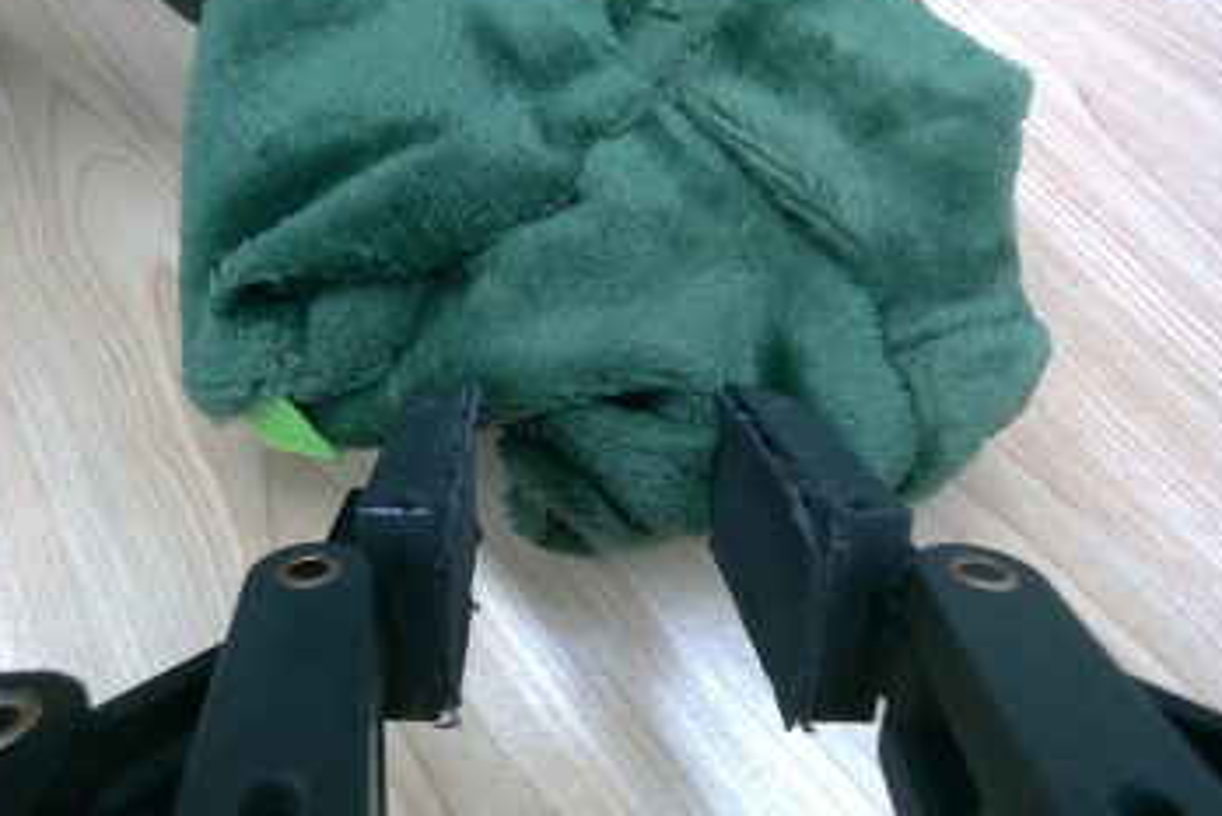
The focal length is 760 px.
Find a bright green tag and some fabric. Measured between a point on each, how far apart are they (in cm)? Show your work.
Bright green tag: at (278, 422), depth ≈ 11.0 cm
Fabric: at (596, 194), depth ≈ 10.7 cm
Offset in the image plane ≈ 5.6 cm
Depth offset = 11.0 − 10.7 = 0.3 cm
Distance = √(offset in the image plane² + depth offset²) = √(5.6² + 0.3²) = 5.6 cm
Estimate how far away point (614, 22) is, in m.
0.124
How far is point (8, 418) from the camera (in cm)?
16.4
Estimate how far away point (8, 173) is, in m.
0.193
